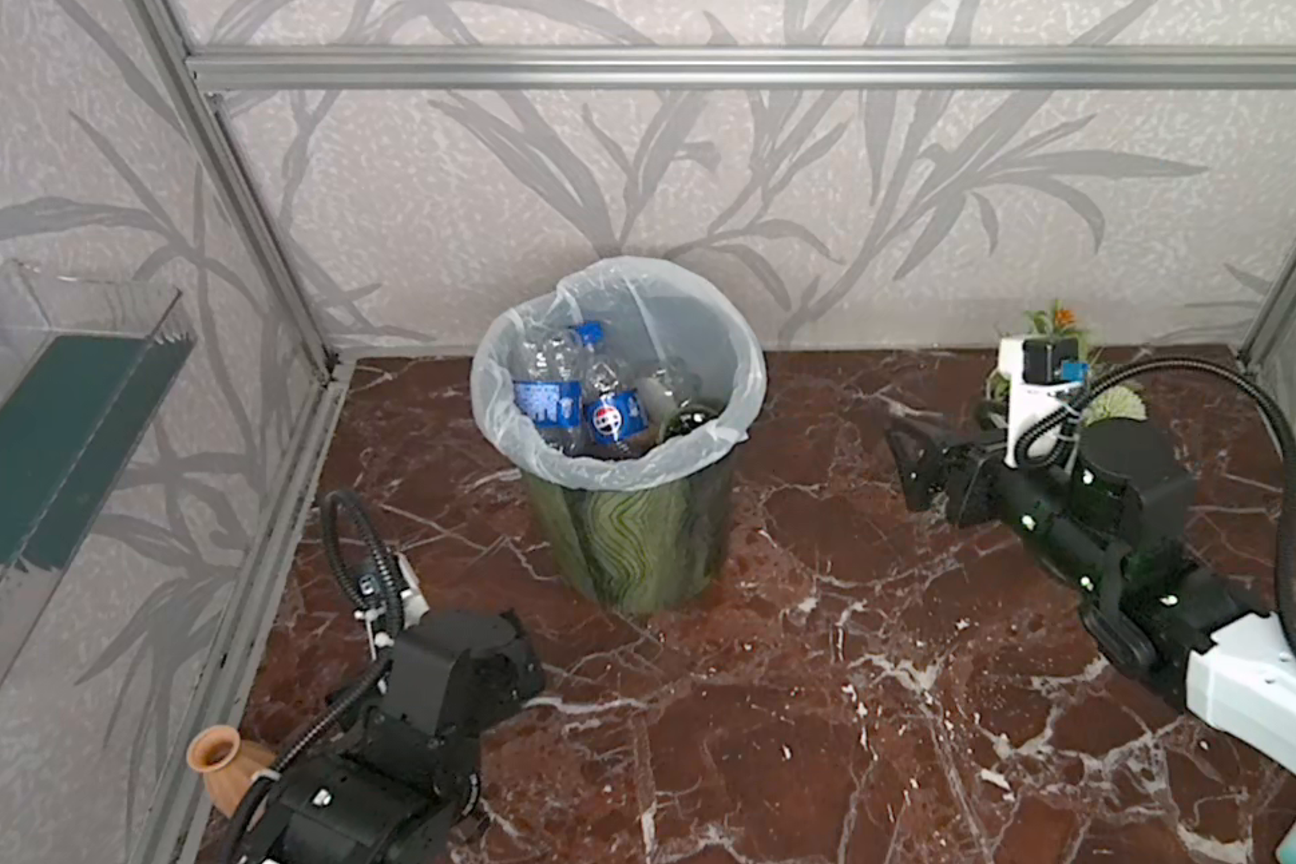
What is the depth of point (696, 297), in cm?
90.3
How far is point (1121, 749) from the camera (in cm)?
91.1
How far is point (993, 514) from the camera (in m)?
0.73
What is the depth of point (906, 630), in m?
0.99
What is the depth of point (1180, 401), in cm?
119.1
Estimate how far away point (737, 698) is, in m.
0.95
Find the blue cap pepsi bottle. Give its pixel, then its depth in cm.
(615, 417), 91.7 cm
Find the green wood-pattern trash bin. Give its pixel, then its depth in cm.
(649, 550), 90.4 cm
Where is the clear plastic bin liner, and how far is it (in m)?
(652, 310), 0.946 m
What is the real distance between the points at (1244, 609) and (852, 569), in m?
0.48
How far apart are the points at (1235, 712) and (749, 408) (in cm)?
43.2
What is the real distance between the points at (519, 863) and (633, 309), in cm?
50.6
